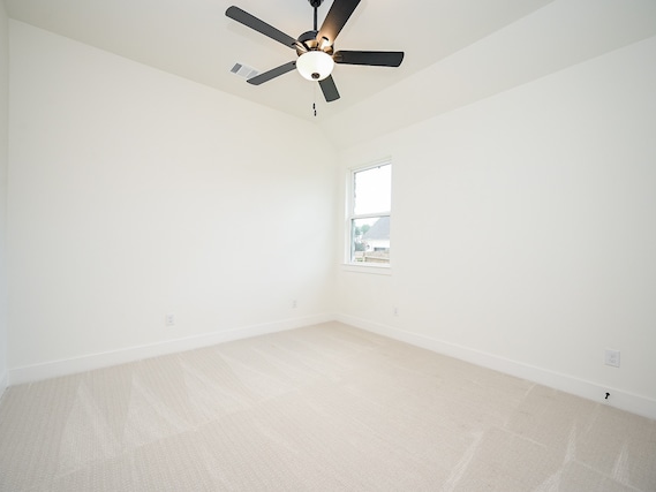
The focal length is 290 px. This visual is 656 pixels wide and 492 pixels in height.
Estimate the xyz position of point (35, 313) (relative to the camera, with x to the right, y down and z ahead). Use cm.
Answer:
(-241, 56, 234)

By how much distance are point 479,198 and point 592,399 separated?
6.05 feet

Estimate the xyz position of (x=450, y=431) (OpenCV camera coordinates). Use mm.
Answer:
(765, 1161, 1806)

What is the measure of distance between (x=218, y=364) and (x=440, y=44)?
350 cm

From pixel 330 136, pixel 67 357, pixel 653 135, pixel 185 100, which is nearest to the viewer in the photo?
pixel 653 135

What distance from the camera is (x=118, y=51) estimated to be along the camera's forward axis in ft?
8.61

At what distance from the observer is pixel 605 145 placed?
7.15 feet

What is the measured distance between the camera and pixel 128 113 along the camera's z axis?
275 centimetres

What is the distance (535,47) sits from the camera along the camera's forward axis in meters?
2.29

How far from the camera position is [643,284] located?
204 cm

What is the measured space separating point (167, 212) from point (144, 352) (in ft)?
4.63

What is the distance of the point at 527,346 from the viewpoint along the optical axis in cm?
255

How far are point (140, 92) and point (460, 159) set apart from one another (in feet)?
10.8

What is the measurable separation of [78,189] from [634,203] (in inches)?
173

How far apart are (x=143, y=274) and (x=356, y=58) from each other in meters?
2.72

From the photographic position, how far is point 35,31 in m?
2.32

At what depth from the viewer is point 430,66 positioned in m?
2.76

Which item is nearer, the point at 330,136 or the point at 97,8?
the point at 97,8

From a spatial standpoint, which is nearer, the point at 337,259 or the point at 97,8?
the point at 97,8

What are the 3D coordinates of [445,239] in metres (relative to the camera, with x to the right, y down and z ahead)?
(1.28, -0.08, 3.14)

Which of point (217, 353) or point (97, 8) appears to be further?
point (217, 353)

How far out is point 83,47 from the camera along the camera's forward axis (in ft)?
8.25

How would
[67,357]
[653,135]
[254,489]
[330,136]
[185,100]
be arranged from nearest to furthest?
1. [254,489]
2. [653,135]
3. [67,357]
4. [185,100]
5. [330,136]
